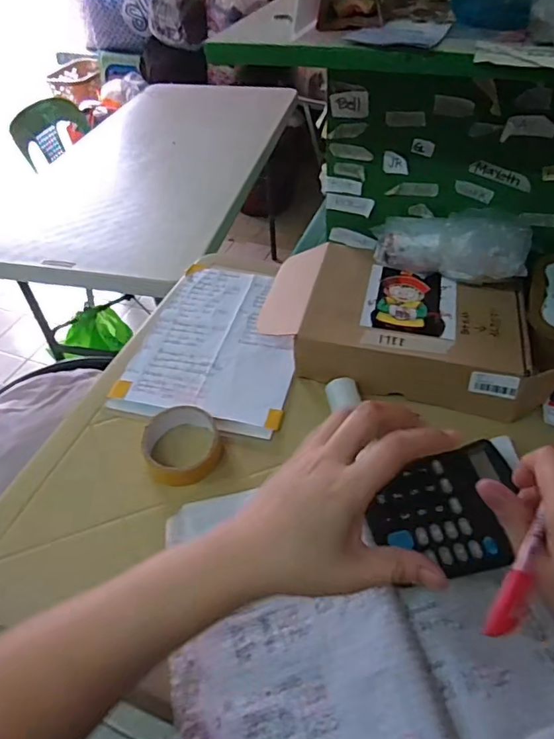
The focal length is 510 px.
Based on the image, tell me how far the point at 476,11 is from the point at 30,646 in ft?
2.073

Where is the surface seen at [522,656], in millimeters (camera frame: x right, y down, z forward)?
(202, 234, 435)

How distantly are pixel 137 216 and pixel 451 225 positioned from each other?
0.856 metres

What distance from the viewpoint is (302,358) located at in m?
0.609

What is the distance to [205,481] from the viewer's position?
55.4cm

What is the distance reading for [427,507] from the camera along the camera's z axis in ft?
1.649

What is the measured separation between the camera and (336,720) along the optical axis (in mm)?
402

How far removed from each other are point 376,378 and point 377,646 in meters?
0.280

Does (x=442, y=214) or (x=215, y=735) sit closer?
(x=215, y=735)

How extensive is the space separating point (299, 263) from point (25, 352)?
5.636ft

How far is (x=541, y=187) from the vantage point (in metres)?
0.598

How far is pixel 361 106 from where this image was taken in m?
0.600

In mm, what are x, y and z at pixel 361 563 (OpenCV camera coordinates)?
(52, 118, 321)

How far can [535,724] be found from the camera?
402mm

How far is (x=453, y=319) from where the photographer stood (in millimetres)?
606

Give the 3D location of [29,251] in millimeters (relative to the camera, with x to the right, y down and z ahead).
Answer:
(-554, -267, 1120)

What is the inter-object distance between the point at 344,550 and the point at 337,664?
159 millimetres

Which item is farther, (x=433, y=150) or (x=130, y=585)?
(x=433, y=150)

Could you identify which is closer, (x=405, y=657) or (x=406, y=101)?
(x=405, y=657)

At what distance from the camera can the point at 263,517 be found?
334mm

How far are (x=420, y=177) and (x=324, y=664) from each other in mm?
547

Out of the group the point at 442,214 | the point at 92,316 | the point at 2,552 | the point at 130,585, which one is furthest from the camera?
the point at 92,316

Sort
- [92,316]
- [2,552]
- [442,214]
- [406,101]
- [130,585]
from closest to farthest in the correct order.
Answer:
[130,585]
[2,552]
[406,101]
[442,214]
[92,316]
